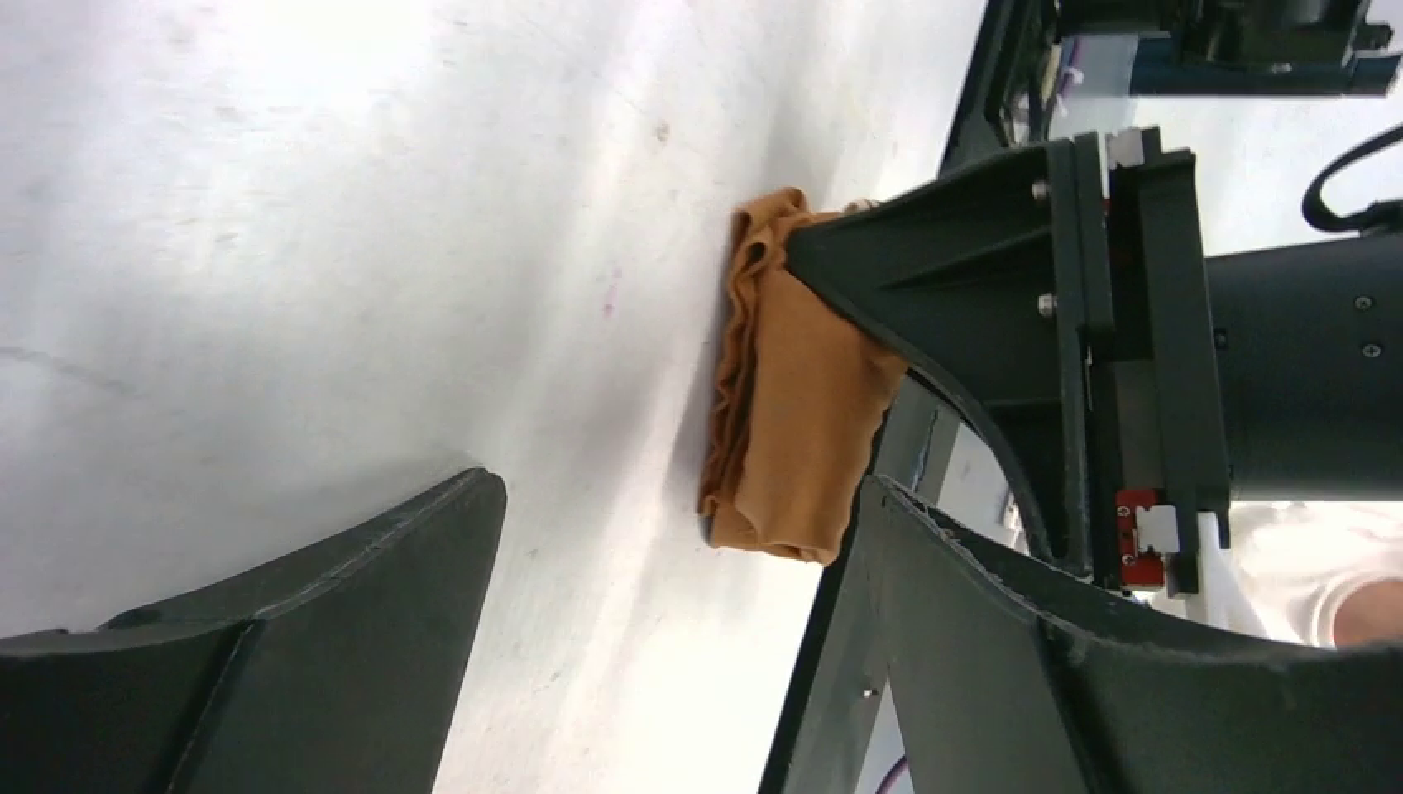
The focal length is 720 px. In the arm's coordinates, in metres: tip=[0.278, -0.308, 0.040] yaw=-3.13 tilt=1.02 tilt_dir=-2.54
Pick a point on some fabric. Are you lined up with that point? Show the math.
Fabric: pixel (806, 373)
Going straight down, the gripper lands at: (559, 444)
Error right in the picture ≈ 0.063 m
Error up in the picture ≈ 0.007 m
Picture right, in the arm's axes = (cos(yaw), sin(yaw)) = (cos(-3.13), sin(-3.13)) = (-1.000, -0.012)
Picture up, in the arm's axes = (-sin(yaw), cos(yaw)) = (0.012, -1.000)
Move = error right × picture right + error up × picture up = 0.063 × (-1.000, -0.012) + 0.007 × (0.012, -1.000) = (-0.063, -0.008) m
Goal = tip + move = (0.278, -0.308) + (-0.063, -0.008) = (0.215, -0.316) m
Length of the move = √((-0.063)² + (-0.008)²) = 0.064 m
Lined up (within 0.02 m)? 0.064 ≥ 0.02, so no
